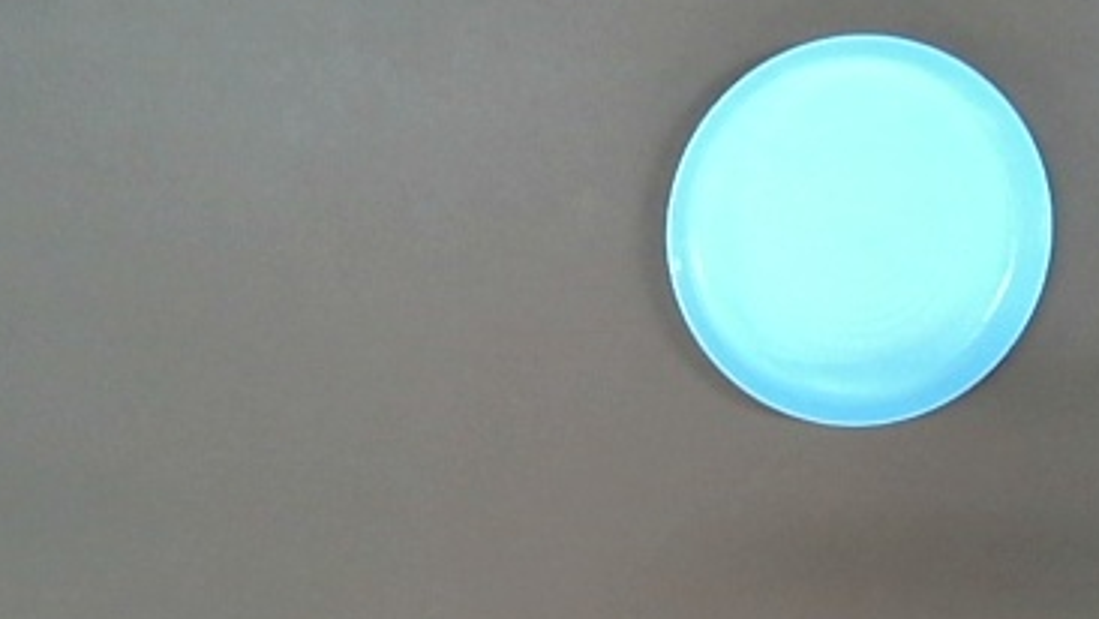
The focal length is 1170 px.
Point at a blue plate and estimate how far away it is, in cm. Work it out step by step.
Pixel: (860, 202)
Edge pixels: (860, 37), (860, 425)
Size in pixels = 425 - 37 = 388 px
True size ≈ 18.4 cm
Distance from the camera = focal length · true size / size in pixels = 1170 · 18.4 / 388 = 55.5 cm
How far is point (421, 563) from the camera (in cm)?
61.2
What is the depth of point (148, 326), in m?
0.584
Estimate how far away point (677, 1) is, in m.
0.552
